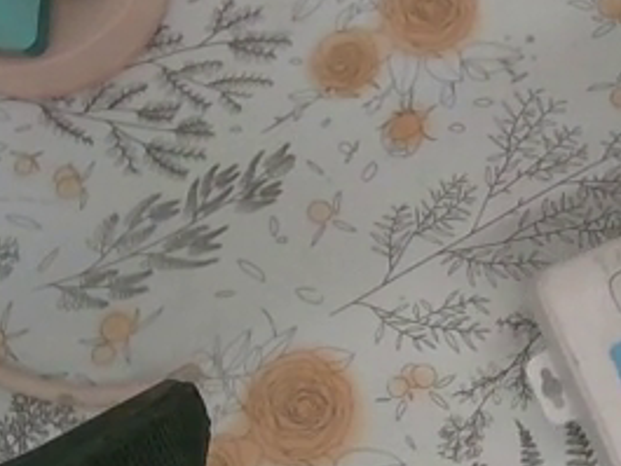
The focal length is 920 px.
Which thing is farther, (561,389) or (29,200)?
(29,200)

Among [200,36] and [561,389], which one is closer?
[561,389]

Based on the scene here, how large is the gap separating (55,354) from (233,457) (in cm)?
8.0

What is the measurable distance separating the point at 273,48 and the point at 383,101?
0.168 feet

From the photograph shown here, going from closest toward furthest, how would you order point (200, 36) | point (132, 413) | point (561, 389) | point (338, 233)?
point (132, 413), point (561, 389), point (338, 233), point (200, 36)

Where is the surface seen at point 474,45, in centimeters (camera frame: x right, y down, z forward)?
(6.9, -7.8, 38.3)

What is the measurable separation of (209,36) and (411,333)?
15.0cm

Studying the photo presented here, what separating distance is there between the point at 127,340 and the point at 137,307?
1.3 centimetres

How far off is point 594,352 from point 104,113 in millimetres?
219

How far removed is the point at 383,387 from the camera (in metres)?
0.35

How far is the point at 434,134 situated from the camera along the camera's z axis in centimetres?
37.5

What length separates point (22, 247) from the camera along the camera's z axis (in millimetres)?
384

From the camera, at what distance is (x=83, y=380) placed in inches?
14.44

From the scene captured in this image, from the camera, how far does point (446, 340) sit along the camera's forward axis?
0.35 metres

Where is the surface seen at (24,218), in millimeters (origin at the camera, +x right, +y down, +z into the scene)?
(-110, -5, 387)

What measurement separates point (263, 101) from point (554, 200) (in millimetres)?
125

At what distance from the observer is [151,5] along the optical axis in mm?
388

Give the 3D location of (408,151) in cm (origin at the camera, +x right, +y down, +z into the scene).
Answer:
(4.0, -3.3, 37.5)

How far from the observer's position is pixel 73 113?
1.299ft

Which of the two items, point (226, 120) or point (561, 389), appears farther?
point (226, 120)

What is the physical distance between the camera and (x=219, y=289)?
36.9 centimetres

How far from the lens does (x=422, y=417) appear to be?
0.35 m

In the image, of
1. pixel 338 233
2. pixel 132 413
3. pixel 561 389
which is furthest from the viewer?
pixel 338 233
